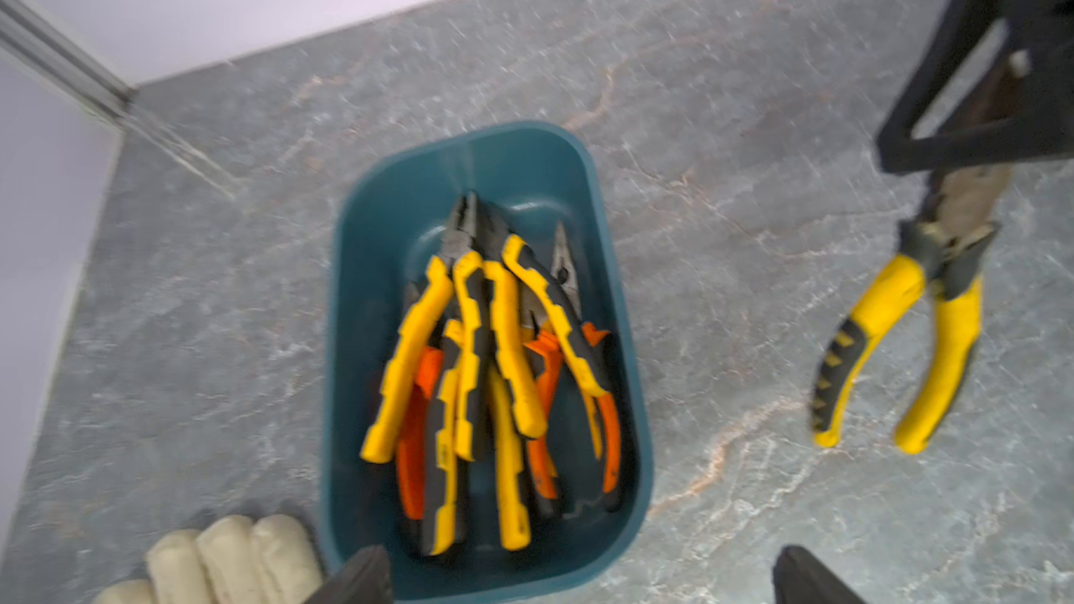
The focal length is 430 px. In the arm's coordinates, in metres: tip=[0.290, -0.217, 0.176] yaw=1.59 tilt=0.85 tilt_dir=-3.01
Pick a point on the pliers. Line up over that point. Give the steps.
Pliers: at (945, 237)
Where the gripper would land: (601, 539)
Offset right in the picture ≈ 0.121 m
Offset up in the picture ≈ 0.090 m
Picture right, in the arm's axes = (cos(yaw), sin(yaw)) = (cos(1.59), sin(1.59)) = (-0.019, 1.000)
Picture up, in the arm's axes = (-sin(yaw), cos(yaw)) = (-1.000, -0.019)
Move = offset right × picture right + offset up × picture up = 0.121 × (-0.019, 1.000) + 0.090 × (-1.000, -0.019) = (-0.092, 0.119) m
Goal = tip + move = (0.290, -0.217) + (-0.092, 0.119) = (0.198, -0.098) m
Distance to move = √((-0.092)² + 0.119²) = 0.150 m
Lined up to begin with (within 0.02 m)? 0.150 ≥ 0.02, so no
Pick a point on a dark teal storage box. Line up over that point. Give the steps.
Dark teal storage box: at (526, 164)
Where the gripper would land: (601, 539)
Offset right in the picture ≈ -0.047 m
Offset up in the picture ≈ 0.215 m
Picture right, in the arm's axes = (cos(yaw), sin(yaw)) = (cos(1.59), sin(1.59)) = (-0.019, 1.000)
Picture up, in the arm's axes = (-sin(yaw), cos(yaw)) = (-1.000, -0.019)
Move = offset right × picture right + offset up × picture up = -0.047 × (-0.019, 1.000) + 0.215 × (-1.000, -0.019) = (-0.214, -0.051) m
Goal = tip + move = (0.290, -0.217) + (-0.214, -0.051) = (0.076, -0.268) m
Distance to move = √((-0.214)² + (-0.051)²) = 0.220 m
Lined up to begin with (within 0.02 m)? 0.220 ≥ 0.02, so no
